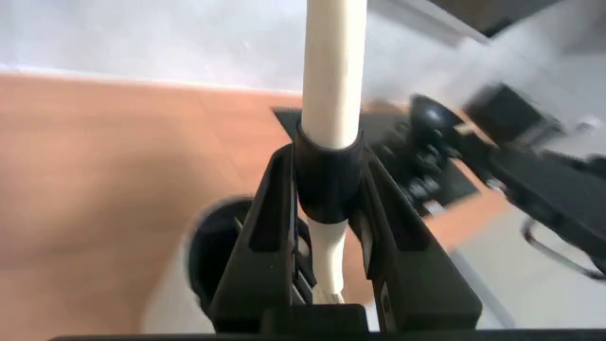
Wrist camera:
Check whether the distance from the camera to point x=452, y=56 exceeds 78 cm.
Yes.
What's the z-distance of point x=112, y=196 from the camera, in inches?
17.8
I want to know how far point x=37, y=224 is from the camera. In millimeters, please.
380
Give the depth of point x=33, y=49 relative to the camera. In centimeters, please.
49.6
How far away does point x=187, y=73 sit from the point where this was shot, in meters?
0.684
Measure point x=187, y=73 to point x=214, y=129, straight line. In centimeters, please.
14.6
